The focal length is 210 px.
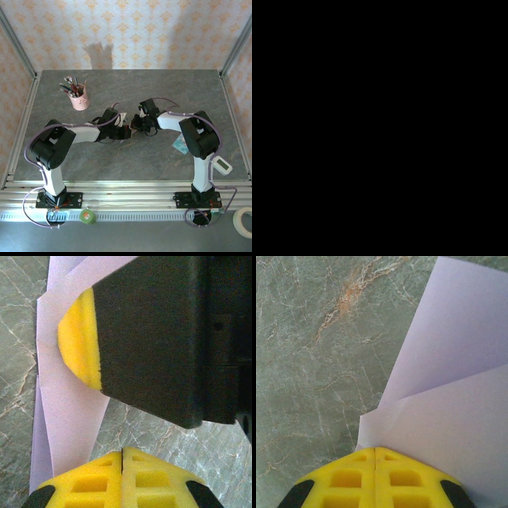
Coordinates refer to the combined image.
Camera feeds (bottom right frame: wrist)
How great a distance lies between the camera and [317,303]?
101 mm

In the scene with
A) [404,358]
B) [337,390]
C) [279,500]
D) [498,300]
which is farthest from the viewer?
[279,500]

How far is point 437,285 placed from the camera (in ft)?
0.219

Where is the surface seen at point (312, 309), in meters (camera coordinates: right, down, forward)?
(-0.036, -0.038, 0.104)

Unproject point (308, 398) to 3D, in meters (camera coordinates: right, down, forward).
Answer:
(-0.043, 0.010, 0.119)

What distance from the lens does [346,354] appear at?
0.096 m

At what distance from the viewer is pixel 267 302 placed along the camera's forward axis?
128 mm

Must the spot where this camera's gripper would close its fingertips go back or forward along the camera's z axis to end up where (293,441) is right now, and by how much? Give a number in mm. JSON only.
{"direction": "forward", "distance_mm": 43}

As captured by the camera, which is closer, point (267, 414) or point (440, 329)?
point (440, 329)

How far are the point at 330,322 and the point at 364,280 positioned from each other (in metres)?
0.026

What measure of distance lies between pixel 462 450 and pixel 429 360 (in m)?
0.031

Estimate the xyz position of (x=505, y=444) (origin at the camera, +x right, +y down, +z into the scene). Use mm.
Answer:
(35, 18, 59)

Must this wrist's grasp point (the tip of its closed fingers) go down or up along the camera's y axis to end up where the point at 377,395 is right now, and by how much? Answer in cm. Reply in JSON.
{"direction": "up", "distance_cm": 2.8}

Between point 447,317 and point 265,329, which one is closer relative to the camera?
point 447,317

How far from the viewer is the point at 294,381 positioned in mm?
125

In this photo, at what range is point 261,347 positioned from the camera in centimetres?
14.2

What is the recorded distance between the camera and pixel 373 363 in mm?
88

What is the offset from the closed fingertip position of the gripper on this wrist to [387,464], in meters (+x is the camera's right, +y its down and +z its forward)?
(0.004, -0.005, -0.019)

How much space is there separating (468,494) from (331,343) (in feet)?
0.276

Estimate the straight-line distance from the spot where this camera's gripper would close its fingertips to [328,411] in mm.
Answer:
37

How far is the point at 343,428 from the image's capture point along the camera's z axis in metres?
0.105

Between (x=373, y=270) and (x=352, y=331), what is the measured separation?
1.04 inches

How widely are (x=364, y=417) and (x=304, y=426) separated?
0.172 ft

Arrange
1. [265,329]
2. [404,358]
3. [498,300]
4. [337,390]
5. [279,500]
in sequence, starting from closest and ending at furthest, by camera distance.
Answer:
[498,300] < [404,358] < [337,390] < [265,329] < [279,500]

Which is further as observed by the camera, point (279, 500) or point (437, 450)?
point (279, 500)

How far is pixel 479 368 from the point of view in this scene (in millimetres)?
62
